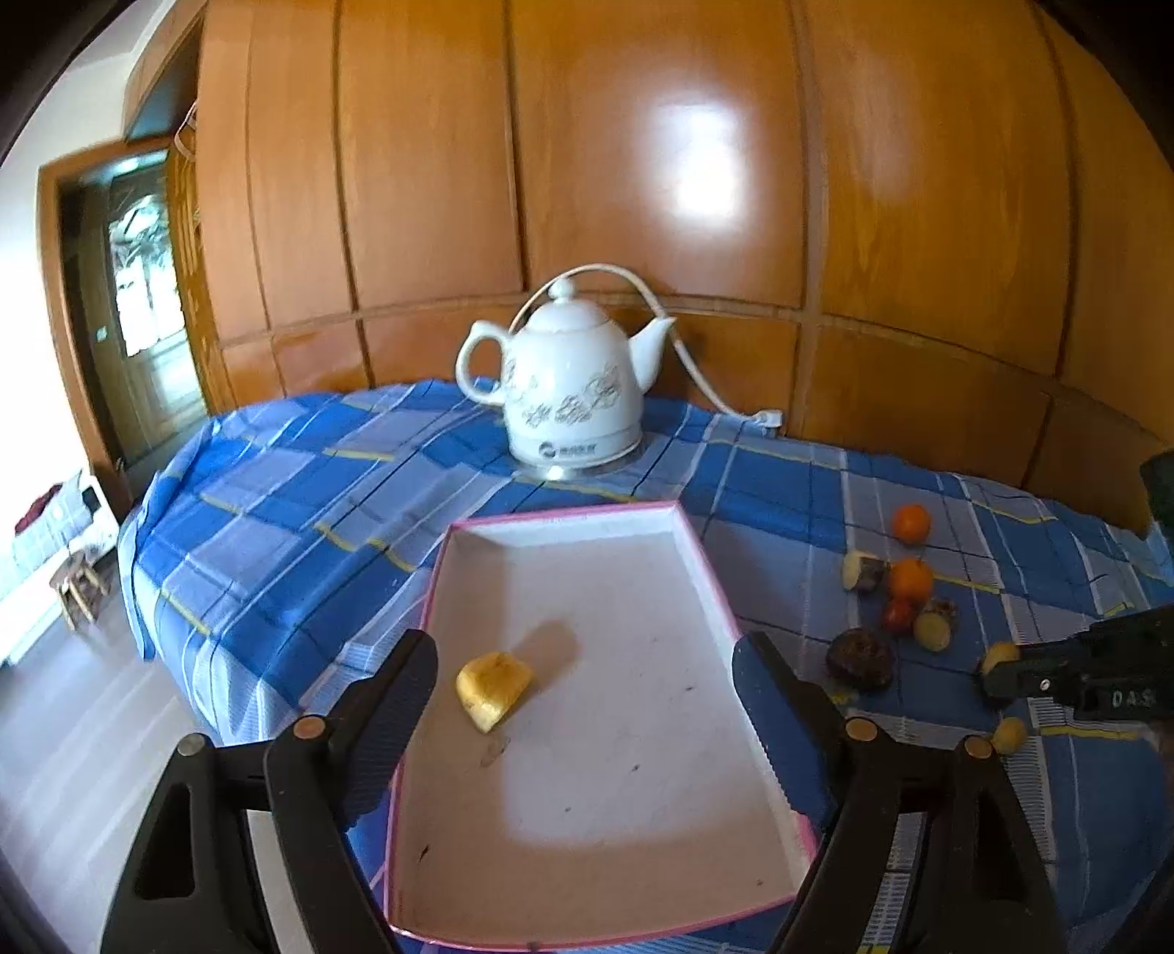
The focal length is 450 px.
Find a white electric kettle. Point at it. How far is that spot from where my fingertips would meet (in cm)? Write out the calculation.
Where the fingertips would meet: at (583, 629), depth ≈ 13.1 cm
White electric kettle: at (572, 385), depth ≈ 40.7 cm
Ahead = object depth − fingertip depth = 40.7 − 13.1 = 27.6 cm
Right of the fingertips ≈ -1.0 cm
Down from the fingertips ≈ -15.2 cm
Total distance = √(ahead² + right² + down²) = √(27.6² + (-1.0)² + (-15.2)²) = 31.5 cm
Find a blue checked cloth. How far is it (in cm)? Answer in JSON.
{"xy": [275, 561], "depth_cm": 36.7}
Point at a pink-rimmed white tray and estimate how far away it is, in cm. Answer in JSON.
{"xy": [625, 806], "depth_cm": 18.8}
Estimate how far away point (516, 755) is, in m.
0.215
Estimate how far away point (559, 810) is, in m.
0.188
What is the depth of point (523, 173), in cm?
47.7
